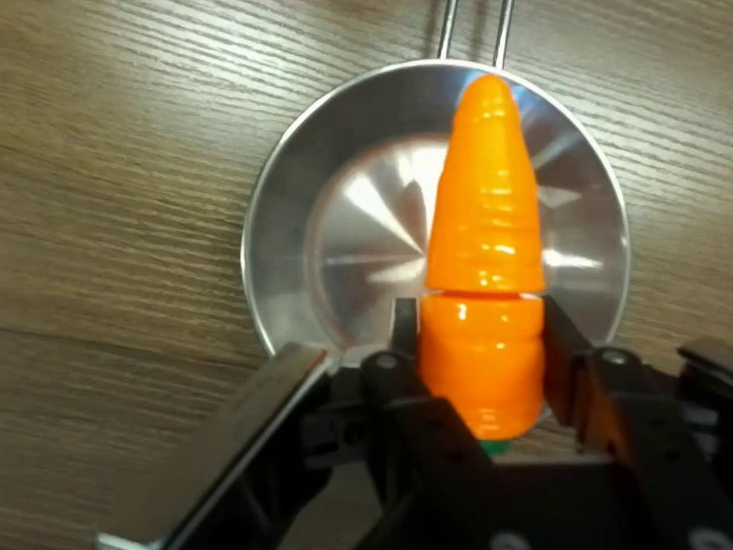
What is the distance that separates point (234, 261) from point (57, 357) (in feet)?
0.25

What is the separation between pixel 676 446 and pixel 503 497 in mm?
36

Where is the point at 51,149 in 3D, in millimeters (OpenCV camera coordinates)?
(-119, -48, 215)

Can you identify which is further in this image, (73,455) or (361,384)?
(73,455)

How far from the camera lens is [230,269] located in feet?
0.72

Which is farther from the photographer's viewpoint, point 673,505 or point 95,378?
point 95,378

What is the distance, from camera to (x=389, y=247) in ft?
0.73

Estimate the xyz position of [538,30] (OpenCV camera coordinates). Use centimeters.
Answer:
(7.0, -10.0, 22.7)

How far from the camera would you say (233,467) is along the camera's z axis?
93 millimetres

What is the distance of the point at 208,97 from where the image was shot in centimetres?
21.9

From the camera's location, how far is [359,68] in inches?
8.77

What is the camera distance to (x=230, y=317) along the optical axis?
0.22m

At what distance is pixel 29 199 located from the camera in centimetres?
21.5

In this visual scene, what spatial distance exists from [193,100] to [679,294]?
8.43 inches

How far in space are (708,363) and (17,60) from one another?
24.6 cm

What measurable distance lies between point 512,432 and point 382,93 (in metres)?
0.14

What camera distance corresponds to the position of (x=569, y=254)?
0.712 feet

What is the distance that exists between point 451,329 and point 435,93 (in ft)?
0.34

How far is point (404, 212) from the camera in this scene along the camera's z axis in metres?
0.22

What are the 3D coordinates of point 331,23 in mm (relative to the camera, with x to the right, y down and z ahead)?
(-14, -99, 221)

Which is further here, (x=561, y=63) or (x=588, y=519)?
(x=561, y=63)

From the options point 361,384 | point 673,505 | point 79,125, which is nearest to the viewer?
point 673,505

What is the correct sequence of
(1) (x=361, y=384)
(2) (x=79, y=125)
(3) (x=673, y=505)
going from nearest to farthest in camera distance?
(3) (x=673, y=505) < (1) (x=361, y=384) < (2) (x=79, y=125)
